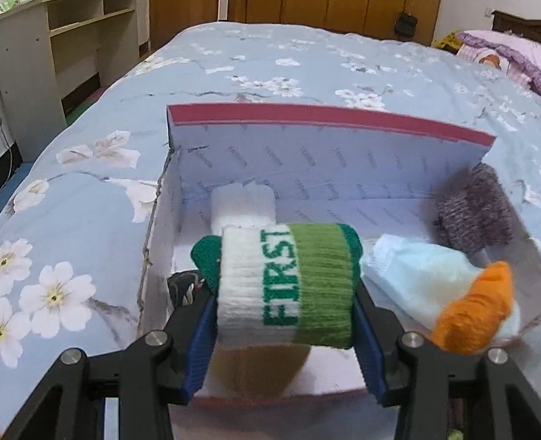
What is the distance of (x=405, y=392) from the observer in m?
0.06

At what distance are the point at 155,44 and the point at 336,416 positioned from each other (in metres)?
3.61

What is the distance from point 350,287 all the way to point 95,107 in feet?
1.49

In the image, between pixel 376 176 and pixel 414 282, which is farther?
pixel 376 176

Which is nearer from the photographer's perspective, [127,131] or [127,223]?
[127,223]

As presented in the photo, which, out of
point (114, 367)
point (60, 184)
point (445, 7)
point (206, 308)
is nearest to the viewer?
point (114, 367)

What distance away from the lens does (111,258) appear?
193mm

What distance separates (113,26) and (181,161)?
2.12 m

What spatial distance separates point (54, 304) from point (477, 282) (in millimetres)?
263

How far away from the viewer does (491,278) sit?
0.12m

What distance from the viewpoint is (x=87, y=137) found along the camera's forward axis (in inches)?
12.03

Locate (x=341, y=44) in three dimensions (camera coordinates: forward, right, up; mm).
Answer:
(909, 252, 626)

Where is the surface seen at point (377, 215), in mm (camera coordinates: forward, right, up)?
(249, 93, 4)

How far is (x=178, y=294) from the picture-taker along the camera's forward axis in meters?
0.16

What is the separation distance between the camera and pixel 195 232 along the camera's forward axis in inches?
8.80

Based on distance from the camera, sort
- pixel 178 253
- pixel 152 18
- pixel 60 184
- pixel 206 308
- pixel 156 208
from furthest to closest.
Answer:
pixel 152 18, pixel 60 184, pixel 178 253, pixel 156 208, pixel 206 308

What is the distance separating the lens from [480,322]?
0.11 meters

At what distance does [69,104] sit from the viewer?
5.017ft

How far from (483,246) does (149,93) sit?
47.8 cm

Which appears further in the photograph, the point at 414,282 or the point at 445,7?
the point at 445,7

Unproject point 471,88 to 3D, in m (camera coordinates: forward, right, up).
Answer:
(0.728, 0.646, 0.416)

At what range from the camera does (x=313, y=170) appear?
235 millimetres

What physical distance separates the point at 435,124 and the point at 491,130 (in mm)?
418
